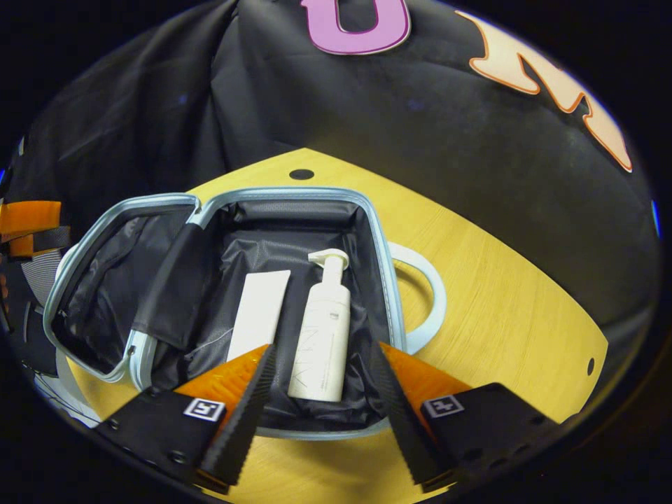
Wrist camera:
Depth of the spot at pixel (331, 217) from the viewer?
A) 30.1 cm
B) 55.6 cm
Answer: A) 30.1 cm
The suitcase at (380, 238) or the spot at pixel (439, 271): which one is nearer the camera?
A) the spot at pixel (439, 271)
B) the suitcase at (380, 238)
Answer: B) the suitcase at (380, 238)
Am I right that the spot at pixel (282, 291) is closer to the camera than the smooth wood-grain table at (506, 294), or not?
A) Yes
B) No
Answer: A) Yes
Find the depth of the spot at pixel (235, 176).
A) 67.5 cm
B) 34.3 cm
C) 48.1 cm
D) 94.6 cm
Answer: C) 48.1 cm
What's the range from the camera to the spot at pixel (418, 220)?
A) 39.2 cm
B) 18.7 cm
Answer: A) 39.2 cm
